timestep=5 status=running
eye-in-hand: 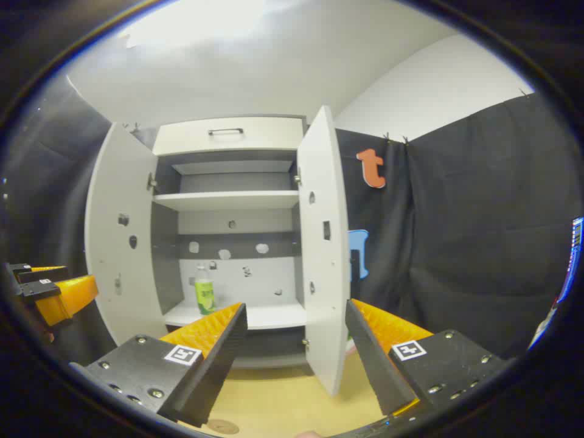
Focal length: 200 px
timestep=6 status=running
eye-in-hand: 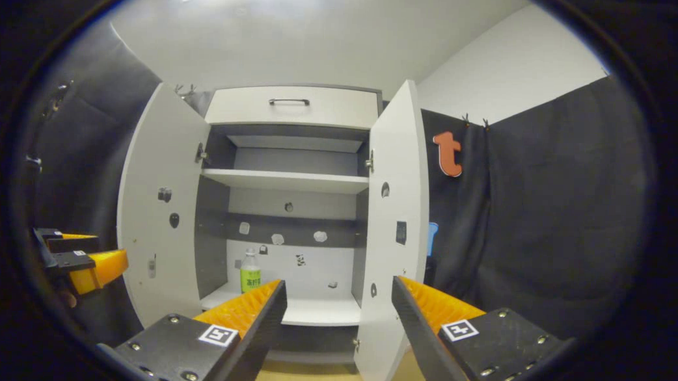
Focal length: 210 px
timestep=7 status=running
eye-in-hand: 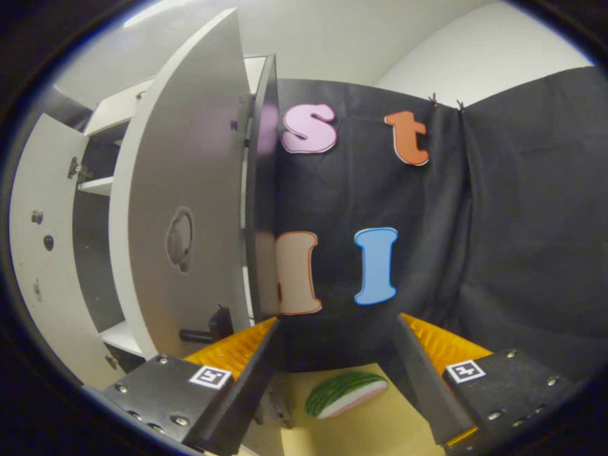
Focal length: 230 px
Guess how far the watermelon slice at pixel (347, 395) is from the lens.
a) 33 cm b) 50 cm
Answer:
b
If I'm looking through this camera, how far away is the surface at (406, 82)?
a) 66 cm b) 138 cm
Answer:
b
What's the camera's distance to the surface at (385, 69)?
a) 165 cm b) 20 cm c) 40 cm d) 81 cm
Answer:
a
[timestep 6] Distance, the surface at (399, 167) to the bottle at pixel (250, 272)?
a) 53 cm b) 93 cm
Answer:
a
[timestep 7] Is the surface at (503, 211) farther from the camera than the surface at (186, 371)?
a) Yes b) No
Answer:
a
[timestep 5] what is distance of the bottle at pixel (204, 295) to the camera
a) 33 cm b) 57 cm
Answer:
b
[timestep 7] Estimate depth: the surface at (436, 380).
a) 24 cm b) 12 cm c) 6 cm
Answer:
c
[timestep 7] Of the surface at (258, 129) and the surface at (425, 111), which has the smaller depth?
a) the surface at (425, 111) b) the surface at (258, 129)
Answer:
b
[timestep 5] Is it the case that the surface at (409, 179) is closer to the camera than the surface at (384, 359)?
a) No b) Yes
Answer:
a
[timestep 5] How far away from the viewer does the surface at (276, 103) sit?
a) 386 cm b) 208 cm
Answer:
b
